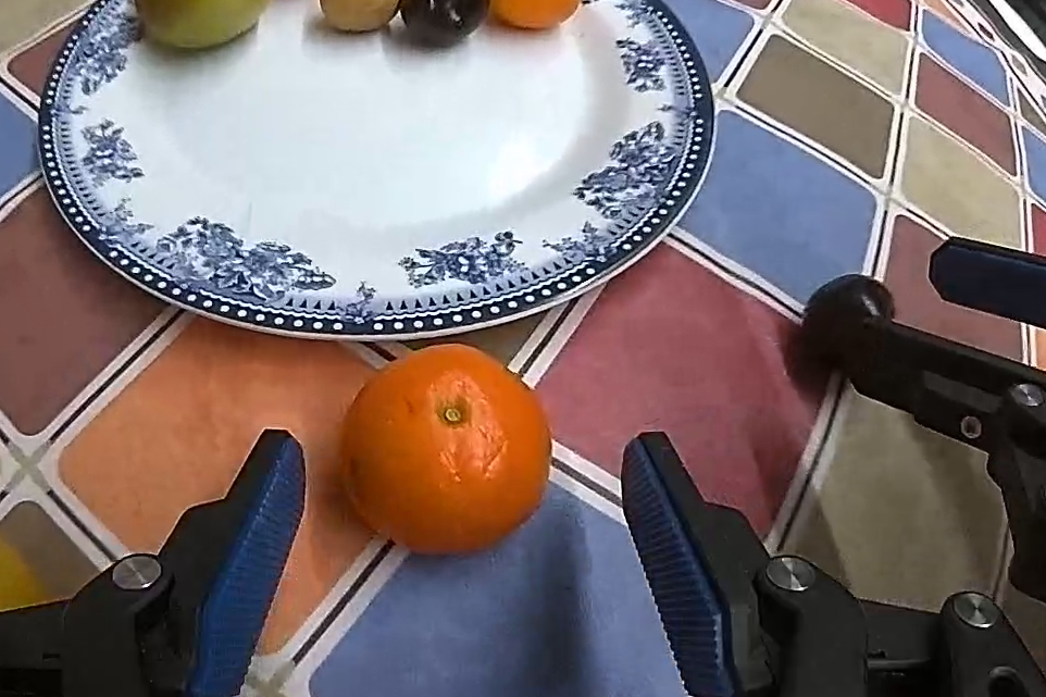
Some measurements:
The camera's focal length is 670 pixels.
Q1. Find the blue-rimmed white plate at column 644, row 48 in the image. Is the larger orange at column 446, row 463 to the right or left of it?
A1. left

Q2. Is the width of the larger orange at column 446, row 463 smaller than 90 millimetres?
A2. yes

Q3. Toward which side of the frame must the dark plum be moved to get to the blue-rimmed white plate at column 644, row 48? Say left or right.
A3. right

